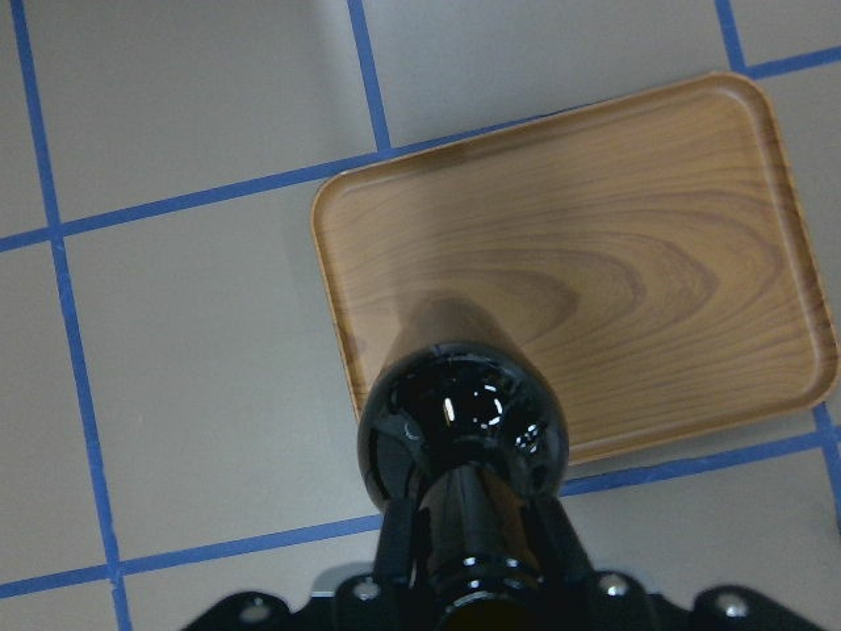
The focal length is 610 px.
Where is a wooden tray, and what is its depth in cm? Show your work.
Position in the image: (623, 235)
Endpoints: (341, 350), (804, 229)
Apparent span = √((804 - 341)² + (350 - 229)²) = 479 px
True span ≈ 31.5 cm
Depth = focal length · true span / apparent span = 610 · 31.5 / 479 = 40.1 cm
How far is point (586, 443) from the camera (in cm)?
39.9
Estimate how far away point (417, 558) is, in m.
0.134
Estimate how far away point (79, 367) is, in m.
0.425
